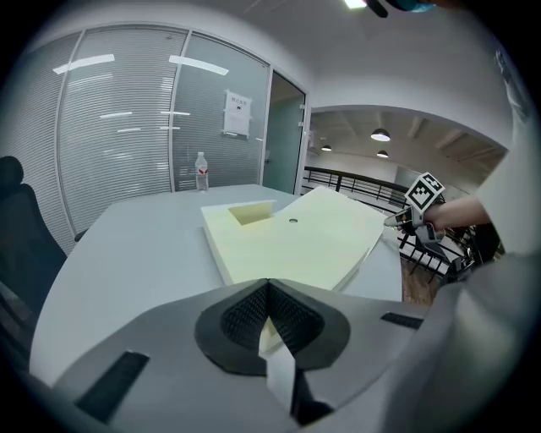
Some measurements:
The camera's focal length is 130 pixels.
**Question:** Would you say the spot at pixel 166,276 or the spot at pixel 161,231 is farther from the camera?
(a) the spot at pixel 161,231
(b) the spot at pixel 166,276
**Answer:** a

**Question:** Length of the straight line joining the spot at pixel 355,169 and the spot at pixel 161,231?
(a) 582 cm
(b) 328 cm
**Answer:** a

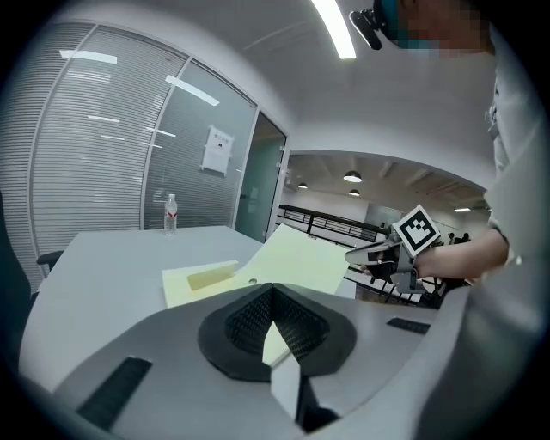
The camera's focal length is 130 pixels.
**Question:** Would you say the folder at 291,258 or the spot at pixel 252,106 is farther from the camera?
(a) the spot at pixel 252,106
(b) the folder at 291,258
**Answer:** a

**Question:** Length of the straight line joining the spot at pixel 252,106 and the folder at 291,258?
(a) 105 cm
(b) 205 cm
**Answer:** b

